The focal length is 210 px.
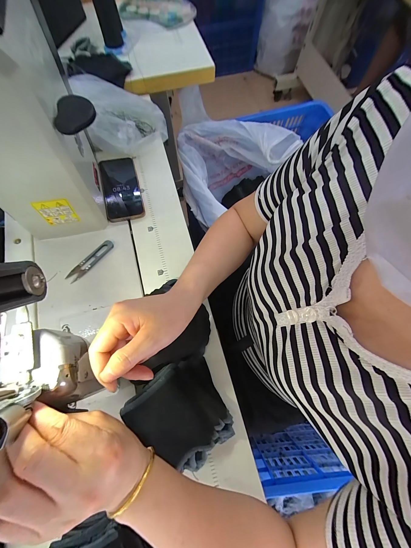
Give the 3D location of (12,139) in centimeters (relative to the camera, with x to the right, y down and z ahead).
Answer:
(-22.2, -15.5, 24.3)

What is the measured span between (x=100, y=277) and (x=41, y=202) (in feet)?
0.48

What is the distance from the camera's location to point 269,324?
259 millimetres

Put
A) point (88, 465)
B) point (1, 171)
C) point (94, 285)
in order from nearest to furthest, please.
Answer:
point (88, 465) < point (1, 171) < point (94, 285)

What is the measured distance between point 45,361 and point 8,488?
83 mm

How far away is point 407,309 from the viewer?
6.45 inches

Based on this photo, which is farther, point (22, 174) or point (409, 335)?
point (22, 174)

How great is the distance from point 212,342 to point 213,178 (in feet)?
2.59

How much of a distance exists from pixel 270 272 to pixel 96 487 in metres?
0.24

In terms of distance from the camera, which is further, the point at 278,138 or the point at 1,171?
the point at 278,138

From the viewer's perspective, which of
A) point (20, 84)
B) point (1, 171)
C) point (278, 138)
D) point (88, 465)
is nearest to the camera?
point (88, 465)

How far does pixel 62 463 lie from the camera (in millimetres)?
147

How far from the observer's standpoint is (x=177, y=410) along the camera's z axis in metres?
0.30

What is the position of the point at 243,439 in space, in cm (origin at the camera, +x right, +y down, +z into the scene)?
(5.9, 25.9, 33.1)

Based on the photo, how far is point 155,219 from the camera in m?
0.45

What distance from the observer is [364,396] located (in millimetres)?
174

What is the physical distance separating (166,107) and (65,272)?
2.496 ft

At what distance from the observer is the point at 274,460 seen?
1.851ft

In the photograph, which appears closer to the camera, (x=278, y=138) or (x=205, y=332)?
(x=205, y=332)

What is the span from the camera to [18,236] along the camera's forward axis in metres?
0.40

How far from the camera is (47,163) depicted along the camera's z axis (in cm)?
27.6

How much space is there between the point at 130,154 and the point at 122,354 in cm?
44.8

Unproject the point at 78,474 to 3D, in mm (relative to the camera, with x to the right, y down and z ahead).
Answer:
(-89, 140, 147)
